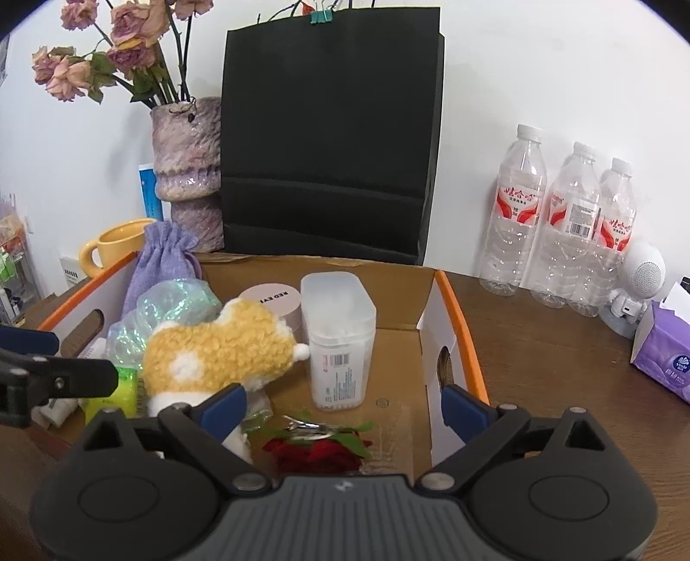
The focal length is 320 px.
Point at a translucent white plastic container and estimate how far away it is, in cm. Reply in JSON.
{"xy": [339, 312], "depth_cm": 20.2}
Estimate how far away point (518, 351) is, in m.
0.301
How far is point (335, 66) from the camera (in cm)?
24.9
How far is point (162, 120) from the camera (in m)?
0.330
